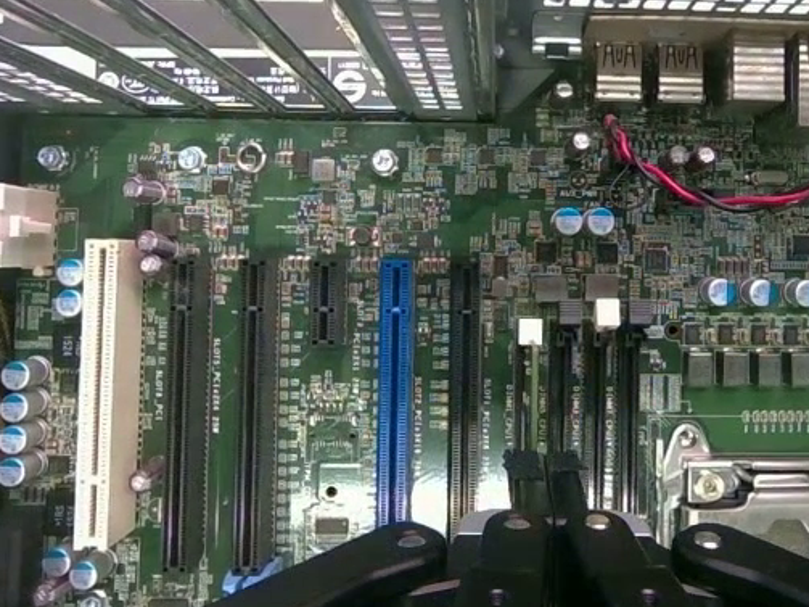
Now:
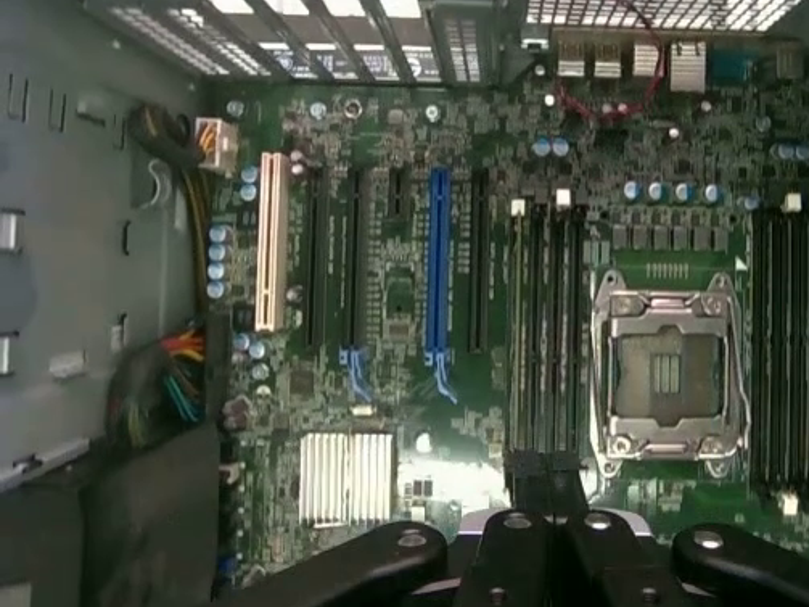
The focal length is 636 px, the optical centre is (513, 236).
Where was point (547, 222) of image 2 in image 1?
[579, 345]
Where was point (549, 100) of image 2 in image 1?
[580, 140]
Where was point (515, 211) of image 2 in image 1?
[525, 336]
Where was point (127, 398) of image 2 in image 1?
out of view
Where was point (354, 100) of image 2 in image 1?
[253, 142]
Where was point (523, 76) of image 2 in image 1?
[536, 100]
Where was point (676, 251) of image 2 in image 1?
[793, 389]
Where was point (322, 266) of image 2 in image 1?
[198, 423]
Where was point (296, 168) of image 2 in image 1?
[149, 262]
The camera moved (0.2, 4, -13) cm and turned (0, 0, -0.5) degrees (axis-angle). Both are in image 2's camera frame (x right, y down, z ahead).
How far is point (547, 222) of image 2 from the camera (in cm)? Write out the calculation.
Same point in image 1: (579, 345)
Lens distortion: small
Corrected for the turn = (579, 345) rotated by (0, 0, 0.5) degrees = (578, 346)
Disparity in y = 346 - 222 = 124 px
Pixels from centre = 346 - 236 = 110 px
Depth = (focal length * move down - pixels from centre * move ahead) / disparity = (636 * 4 - 110 * (-13)) / 124 = (2544 - (-1430)) / 124 = 3974 / 124 = 32.0 cm
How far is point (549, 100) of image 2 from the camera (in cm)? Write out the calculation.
Same point in image 1: (580, 140)
Lens distortion: small
Corrected for the turn = (580, 140) rotated by (0, 0, 0.5) degrees = (581, 141)
Disparity in y = 141 - 100 = 41 px
Pixels from centre = 141 - 236 = -95 px
Depth = (focal length * move down - pixels from centre * move ahead) / disparity = (636 * 4 - (-95) * (-13)) / 41 = (2544 - 1235) / 41 = 1309 / 41 = 31.9 cm
